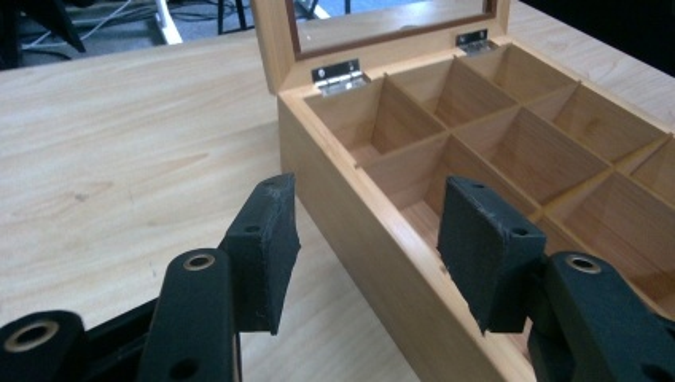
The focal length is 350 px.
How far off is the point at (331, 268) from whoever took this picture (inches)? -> approx. 8.9 inches
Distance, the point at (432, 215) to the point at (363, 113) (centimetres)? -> approx. 9.1 centimetres
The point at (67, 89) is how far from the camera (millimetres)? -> approx. 324 millimetres
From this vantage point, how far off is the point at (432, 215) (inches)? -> approx. 10.0 inches
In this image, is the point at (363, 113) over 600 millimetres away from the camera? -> no
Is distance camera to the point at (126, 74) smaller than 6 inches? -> no
